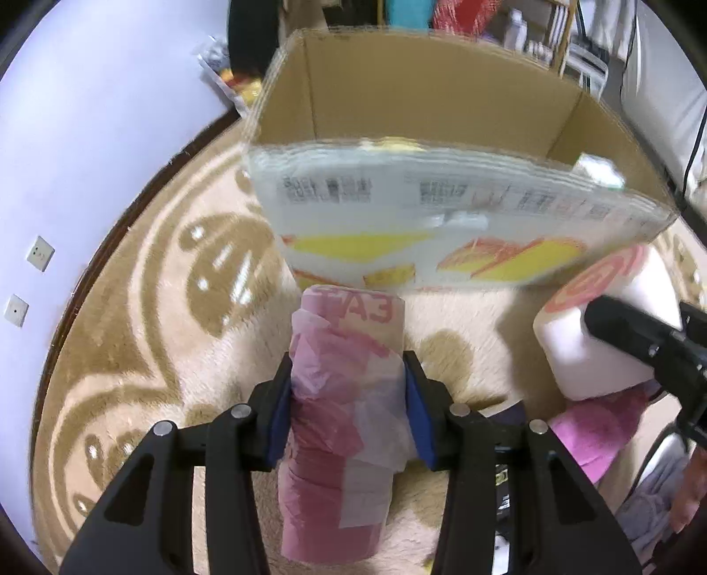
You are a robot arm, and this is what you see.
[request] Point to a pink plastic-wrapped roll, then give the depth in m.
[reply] x=348, y=424, 0.09 m
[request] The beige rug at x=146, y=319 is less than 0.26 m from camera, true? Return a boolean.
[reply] true
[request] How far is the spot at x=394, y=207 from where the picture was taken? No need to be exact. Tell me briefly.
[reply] Depth: 0.08 m.
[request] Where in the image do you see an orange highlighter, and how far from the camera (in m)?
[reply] This photo doesn't show any orange highlighter.
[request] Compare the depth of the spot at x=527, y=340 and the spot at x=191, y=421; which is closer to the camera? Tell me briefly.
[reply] That would be the spot at x=191, y=421.
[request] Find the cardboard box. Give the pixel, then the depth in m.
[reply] x=442, y=234, 0.10 m
